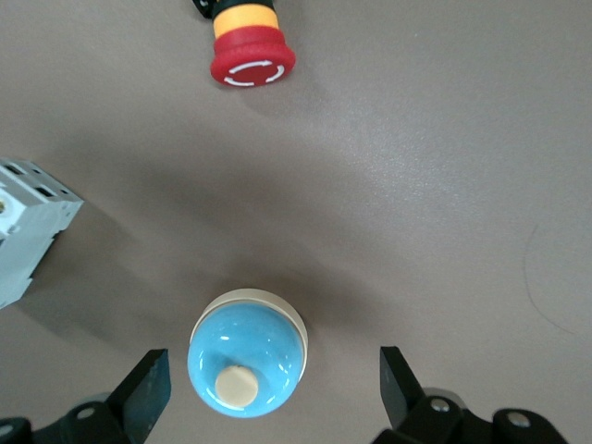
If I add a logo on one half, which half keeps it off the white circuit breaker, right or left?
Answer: right
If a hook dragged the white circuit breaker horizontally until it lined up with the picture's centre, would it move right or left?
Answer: right
